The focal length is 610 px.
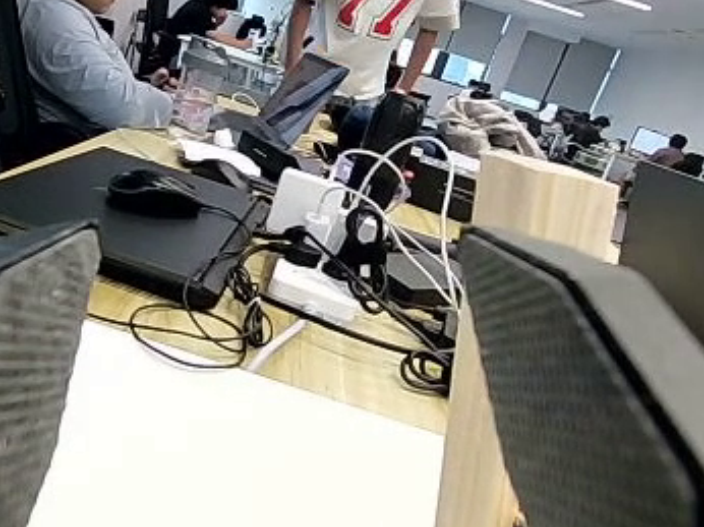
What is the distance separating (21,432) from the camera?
2.87 inches

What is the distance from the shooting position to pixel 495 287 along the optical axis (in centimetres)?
9.0

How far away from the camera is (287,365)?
540 mm

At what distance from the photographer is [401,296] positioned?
76.8cm

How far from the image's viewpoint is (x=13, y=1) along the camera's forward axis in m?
1.011

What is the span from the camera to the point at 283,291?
2.090ft

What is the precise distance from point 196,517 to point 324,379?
8.40 inches

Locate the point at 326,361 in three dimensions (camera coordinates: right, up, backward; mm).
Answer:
(-25, -89, -572)

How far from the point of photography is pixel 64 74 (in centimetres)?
105.3

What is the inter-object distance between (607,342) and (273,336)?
1.695 feet

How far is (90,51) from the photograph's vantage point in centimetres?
109.5

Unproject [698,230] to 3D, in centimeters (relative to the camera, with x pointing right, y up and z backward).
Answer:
(44.1, 4.4, -84.5)

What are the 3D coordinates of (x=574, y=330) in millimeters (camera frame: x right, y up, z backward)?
(23, -7, -68)

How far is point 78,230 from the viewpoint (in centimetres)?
8.9
